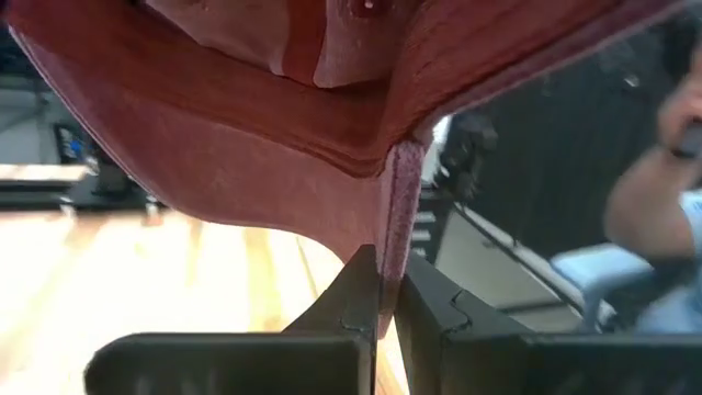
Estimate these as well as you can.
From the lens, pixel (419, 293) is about 0.07 m away.
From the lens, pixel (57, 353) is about 0.31 m away.
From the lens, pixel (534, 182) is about 2.29 m away.
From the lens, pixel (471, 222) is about 2.77 m away.
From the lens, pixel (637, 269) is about 0.80 m away.
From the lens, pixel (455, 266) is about 2.15 m away.
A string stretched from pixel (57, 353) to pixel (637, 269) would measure 1.03 m.
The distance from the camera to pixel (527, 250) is 2.35 m.
